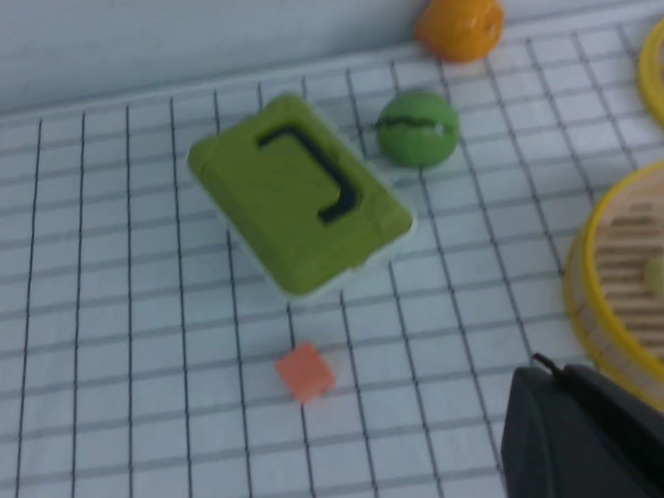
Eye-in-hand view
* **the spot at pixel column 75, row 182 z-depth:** 65.3 centimeters.
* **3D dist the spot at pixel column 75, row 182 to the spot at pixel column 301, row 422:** 35.5 centimeters.
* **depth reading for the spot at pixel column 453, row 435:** 49.6 centimeters.
